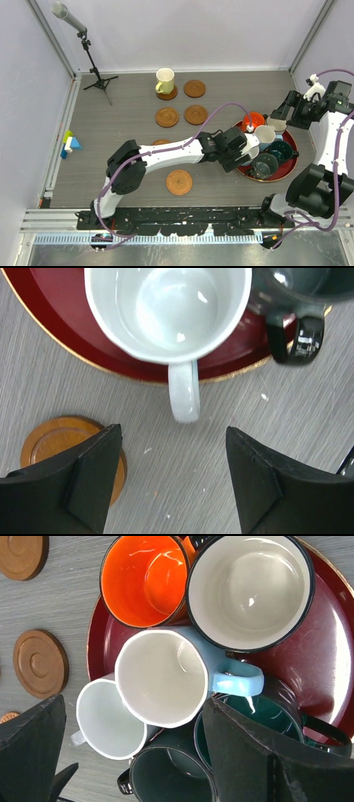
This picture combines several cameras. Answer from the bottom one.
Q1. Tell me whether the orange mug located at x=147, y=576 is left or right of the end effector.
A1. Right.

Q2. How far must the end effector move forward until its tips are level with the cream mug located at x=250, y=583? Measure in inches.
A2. 6.3 inches.

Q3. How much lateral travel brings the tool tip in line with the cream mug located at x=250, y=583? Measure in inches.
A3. Right: 4.4 inches.

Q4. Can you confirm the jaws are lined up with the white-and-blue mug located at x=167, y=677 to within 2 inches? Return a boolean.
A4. False

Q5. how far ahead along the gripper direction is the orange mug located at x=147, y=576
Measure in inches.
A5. 8.1 inches.

